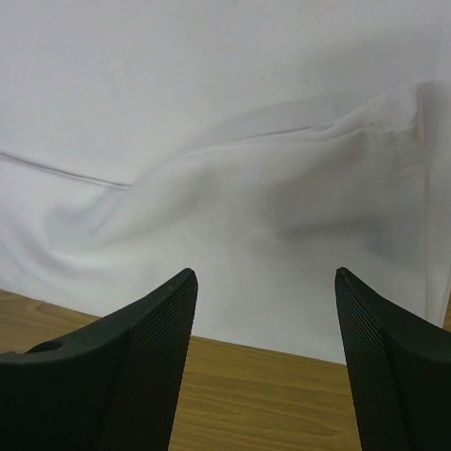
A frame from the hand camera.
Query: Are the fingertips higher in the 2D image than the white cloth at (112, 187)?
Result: No
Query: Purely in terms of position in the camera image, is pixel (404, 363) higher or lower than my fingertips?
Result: Lower
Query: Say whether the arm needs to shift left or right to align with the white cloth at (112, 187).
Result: Left
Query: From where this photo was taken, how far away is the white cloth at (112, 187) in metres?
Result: 0.204 metres
